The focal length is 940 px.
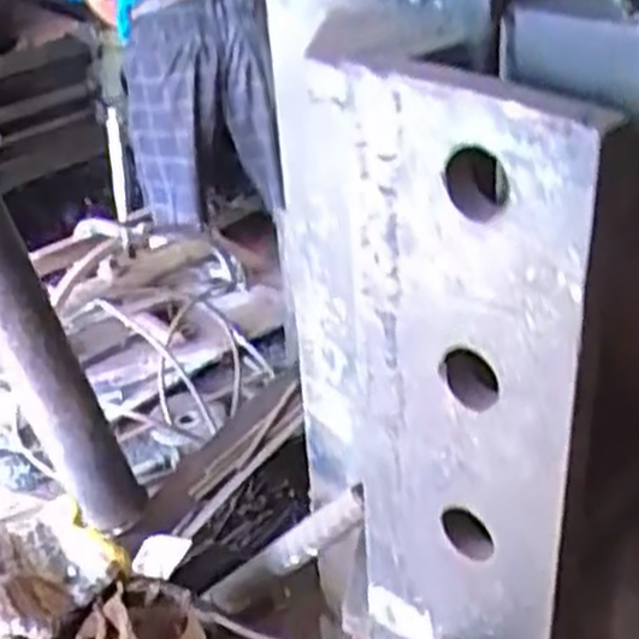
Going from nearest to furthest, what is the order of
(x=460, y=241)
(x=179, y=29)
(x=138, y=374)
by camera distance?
(x=460, y=241) < (x=138, y=374) < (x=179, y=29)

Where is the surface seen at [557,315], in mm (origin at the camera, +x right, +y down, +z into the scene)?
(94, -1, 366)

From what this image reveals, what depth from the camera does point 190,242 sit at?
1.086 meters

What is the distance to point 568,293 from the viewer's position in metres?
0.359

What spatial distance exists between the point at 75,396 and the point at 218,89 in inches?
64.53

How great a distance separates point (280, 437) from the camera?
2.658 feet

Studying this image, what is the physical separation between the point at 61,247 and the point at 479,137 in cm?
74.7

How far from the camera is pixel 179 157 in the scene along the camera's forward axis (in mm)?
1958

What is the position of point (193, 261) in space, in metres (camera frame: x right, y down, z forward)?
(-0.148, -0.068, 1.113)

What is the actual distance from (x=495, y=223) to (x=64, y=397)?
1.336 feet

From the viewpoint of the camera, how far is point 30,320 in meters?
0.648

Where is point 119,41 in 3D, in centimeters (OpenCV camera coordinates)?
(-50.1, -69.9, 238.8)

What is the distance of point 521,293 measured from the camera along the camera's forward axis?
1.235 ft

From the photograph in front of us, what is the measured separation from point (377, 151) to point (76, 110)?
227.2 cm

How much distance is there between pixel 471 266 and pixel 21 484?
611 millimetres

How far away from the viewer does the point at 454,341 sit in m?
0.415

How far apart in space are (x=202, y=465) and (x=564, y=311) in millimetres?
505

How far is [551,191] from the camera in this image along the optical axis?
347 mm

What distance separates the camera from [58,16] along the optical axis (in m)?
2.281

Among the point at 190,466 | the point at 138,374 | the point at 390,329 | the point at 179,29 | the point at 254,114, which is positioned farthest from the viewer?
the point at 254,114

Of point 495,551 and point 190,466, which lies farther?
point 190,466

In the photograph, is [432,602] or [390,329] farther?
[432,602]

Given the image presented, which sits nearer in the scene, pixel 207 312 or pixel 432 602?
pixel 432 602
